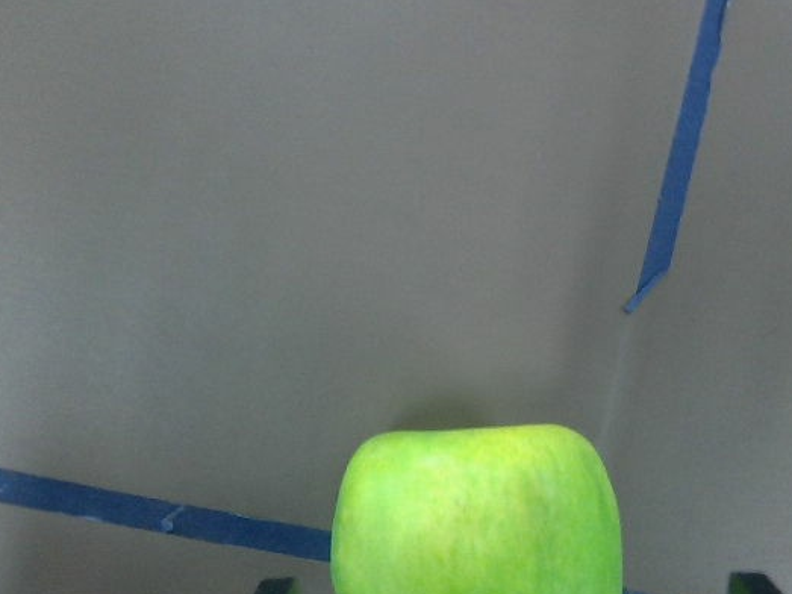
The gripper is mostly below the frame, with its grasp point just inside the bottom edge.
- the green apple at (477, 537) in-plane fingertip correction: left: 0.7 centimeters, up: 0.5 centimeters
